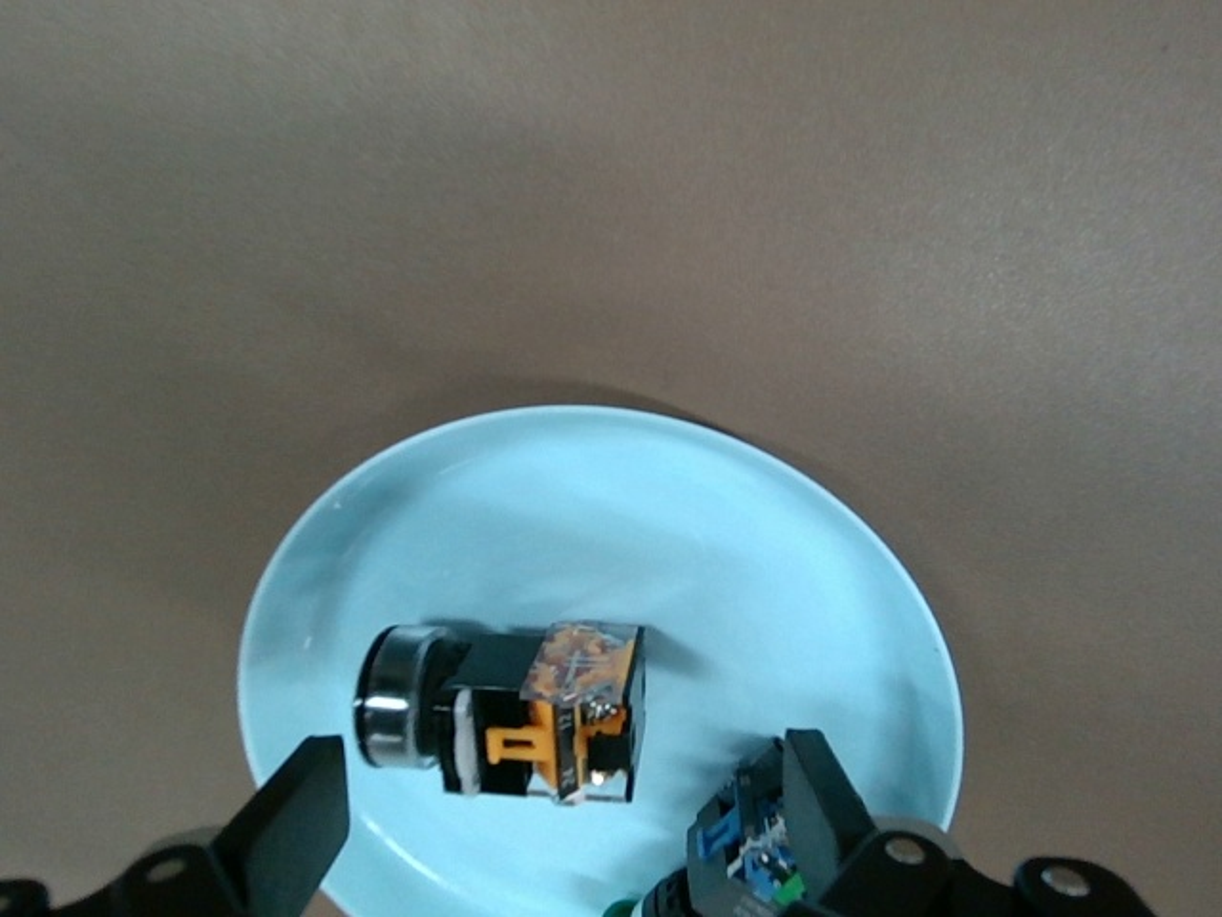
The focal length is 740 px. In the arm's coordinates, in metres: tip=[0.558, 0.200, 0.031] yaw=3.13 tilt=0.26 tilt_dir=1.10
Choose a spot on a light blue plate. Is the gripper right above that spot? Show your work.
Light blue plate: pixel (531, 516)
Spot straight below the gripper: (570, 746)
Gap right in the image ≈ -0.014 m
Gap up in the image ≈ 0.041 m
Image right, in the arm's axes = (cos(yaw), sin(yaw)) = (cos(3.13), sin(3.13)) = (-1.000, 0.012)
Image up, in the arm's axes = (-sin(yaw), cos(yaw)) = (-0.012, -1.000)
Move = gap right × image right + gap up × image up = -0.014 × (-1.000, 0.012) + 0.041 × (-0.012, -1.000) = (0.014, -0.041) m
New position = tip + move = (0.558, 0.200) + (0.014, -0.041) = (0.572, 0.159) m
Distance to move = √(0.014² + (-0.041)²) = 0.043 m
Lined up (within 0.02 m)? 0.043 ≥ 0.02, so no
